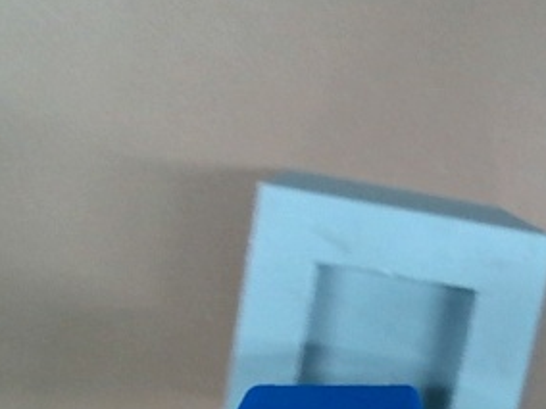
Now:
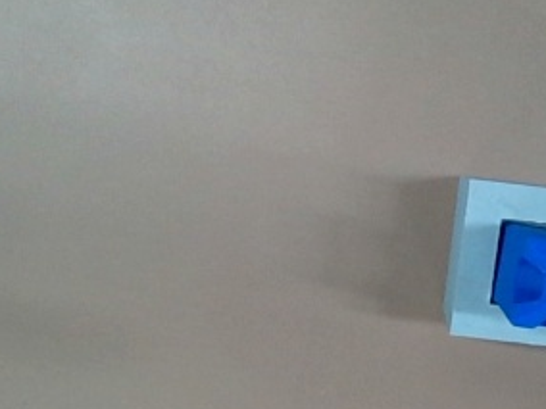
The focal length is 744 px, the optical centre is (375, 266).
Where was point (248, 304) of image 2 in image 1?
out of view
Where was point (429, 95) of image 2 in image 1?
[228, 33]
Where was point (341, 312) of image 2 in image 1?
[65, 385]
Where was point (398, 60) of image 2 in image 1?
out of view
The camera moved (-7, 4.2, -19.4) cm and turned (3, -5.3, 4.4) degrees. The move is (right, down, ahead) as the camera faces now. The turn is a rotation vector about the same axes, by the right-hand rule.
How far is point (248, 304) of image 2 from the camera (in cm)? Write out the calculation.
In image 1: out of view, so can't triangulate
Depth ≈ 50.2 cm
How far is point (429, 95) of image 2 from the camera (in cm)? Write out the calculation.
In image 1: (228, 33)
Lens distortion: small
Without the rotation = (228, 33) rotated by (-3, 5.3, -4.4) degrees = (285, 87)
Shift in x = 285 - 429 = -144 px
Pixels from centre = 285 - 375 = -90 px
Depth = (focal length × move right - pixels from centre × move ahead) / shift = (744 × (-7) - (-90) × (-19.4)) / (-144) = (-5208 - 1746) / (-144) = -6954 / (-144) = 48.3 cm
